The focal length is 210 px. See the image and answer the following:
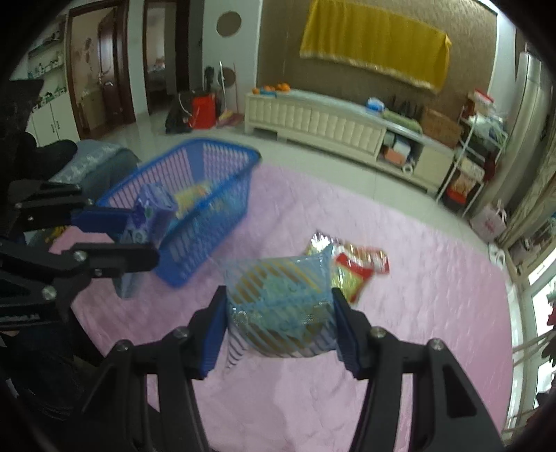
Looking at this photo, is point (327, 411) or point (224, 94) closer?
point (327, 411)

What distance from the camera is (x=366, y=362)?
62mm

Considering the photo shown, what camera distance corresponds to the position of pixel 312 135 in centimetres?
143.2

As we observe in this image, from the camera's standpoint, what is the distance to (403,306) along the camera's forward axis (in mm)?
295

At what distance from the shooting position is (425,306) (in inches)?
11.53

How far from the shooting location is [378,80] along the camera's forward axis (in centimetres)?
117.2

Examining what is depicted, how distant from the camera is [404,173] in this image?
4.314ft

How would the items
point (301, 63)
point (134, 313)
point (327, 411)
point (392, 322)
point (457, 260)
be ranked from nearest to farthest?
point (327, 411) < point (134, 313) < point (392, 322) < point (457, 260) < point (301, 63)

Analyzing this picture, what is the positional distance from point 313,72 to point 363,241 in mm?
1670

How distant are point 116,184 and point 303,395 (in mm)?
859

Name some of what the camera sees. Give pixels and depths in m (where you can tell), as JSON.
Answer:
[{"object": "cream low cabinet", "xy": [312, 119], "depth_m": 1.343}, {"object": "blue-and-gold striped snack bag", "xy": [278, 306], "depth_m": 0.095}, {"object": "blue basket", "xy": [221, 208], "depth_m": 0.287}, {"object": "grey cushion", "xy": [91, 163]}, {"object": "red-and-gold snack packet", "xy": [351, 268], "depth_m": 0.325}, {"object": "tin", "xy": [145, 215], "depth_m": 0.096}]

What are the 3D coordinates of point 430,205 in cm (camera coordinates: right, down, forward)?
(108.3, -22.8, 122.7)

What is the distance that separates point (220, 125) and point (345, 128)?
1.133 m

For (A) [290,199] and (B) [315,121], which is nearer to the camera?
(A) [290,199]

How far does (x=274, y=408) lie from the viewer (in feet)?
0.634

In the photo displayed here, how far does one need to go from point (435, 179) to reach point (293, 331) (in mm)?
1686

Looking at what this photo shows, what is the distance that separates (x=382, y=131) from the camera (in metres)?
1.195

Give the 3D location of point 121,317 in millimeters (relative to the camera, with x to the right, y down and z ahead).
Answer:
(-238, 120, 238)
